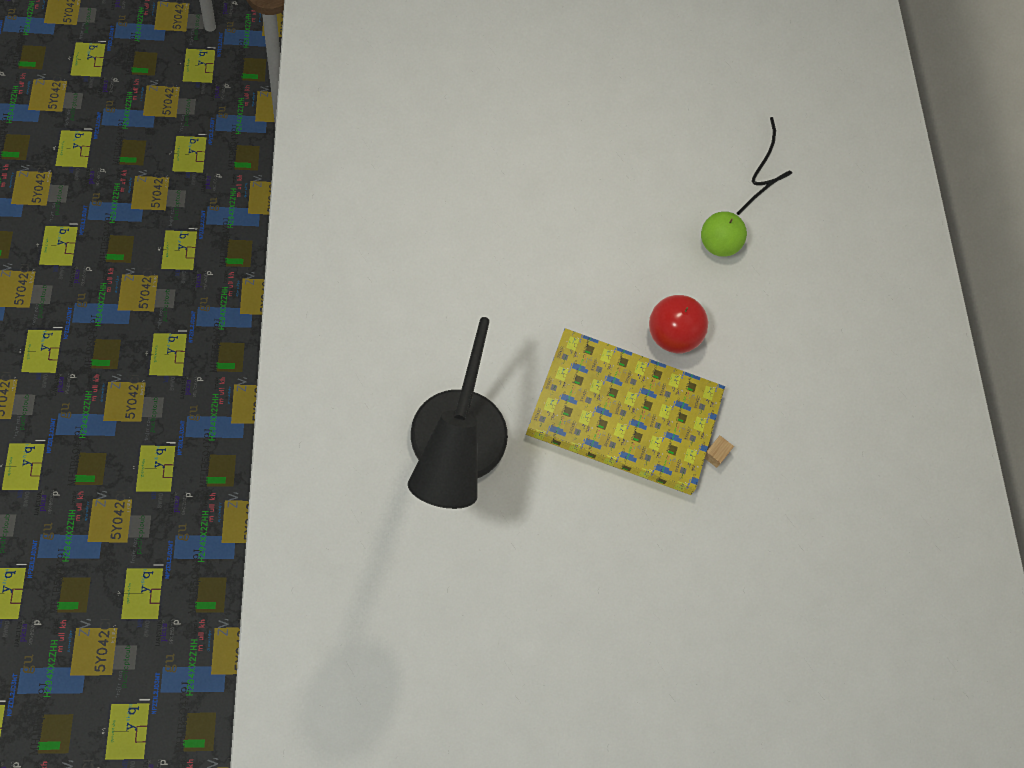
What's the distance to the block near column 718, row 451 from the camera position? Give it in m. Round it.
1.6 metres.

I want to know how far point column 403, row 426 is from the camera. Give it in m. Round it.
1.5 metres.

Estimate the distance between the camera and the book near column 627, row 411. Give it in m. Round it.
1.6 metres.

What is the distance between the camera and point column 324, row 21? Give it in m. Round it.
1.8 metres.

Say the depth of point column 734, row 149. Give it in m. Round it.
1.8 metres.

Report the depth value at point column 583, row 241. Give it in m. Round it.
1.7 metres.

